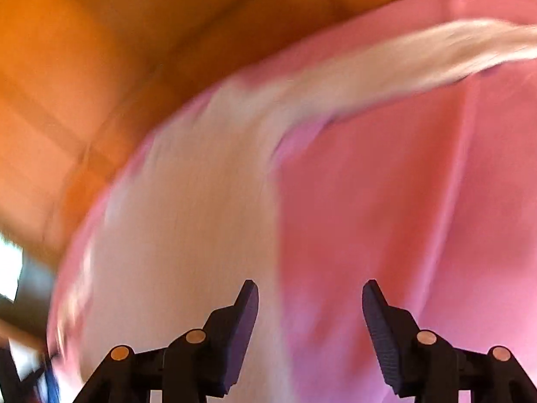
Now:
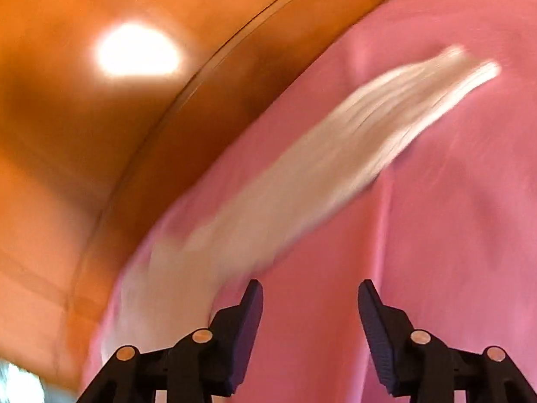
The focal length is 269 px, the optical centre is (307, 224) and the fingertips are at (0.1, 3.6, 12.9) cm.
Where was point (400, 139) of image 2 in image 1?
[488, 60]
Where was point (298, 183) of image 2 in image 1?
[389, 66]
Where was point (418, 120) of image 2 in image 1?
[504, 53]
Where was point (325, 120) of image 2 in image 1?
[419, 32]
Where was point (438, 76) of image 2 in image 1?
[523, 36]
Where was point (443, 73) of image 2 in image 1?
[527, 36]
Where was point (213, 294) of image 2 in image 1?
[275, 145]
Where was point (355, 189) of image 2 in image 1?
[445, 79]
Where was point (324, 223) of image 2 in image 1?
[413, 94]
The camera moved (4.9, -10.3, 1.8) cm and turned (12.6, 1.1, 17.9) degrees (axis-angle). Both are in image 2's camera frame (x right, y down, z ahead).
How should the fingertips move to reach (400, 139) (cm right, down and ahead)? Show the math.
Same point in image 1: (488, 60)
Lens distortion: too large to triangulate
Depth ≈ 22.6 cm
Right of the camera ≈ 8.5 cm
Down from the camera ≈ -7.8 cm
From the fingertips = (right, down, depth) − fingertips = (8.5, -7.8, 22.6) − (0.1, 3.6, 12.9) = (8.4, -11.4, 9.7) cm
Between the fingers? no
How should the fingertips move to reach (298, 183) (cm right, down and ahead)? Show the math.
Same point in image 1: (389, 66)
Lens distortion: too large to triangulate
Depth ≈ 29.0 cm
Right of the camera = (x − centre x) × depth / focal length = (298 − 307) × 29.0 / 269 = -1.0 cm
Down from the camera = (y − centre y) × depth / focal length = (183 − 224) × 29.0 / 269 = -4.4 cm
From the fingertips = (right, down, depth) − fingertips = (-1.0, -4.4, 29.0) − (0.1, 3.6, 12.9) = (-1.1, -8.0, 16.1) cm
Between the fingers? no
